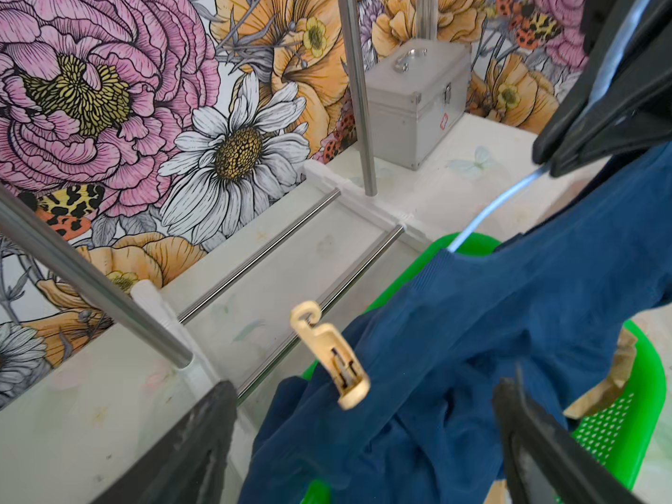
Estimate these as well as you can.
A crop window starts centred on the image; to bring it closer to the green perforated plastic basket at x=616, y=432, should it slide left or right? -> Right.
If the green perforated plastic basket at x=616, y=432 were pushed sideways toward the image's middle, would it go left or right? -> Left.
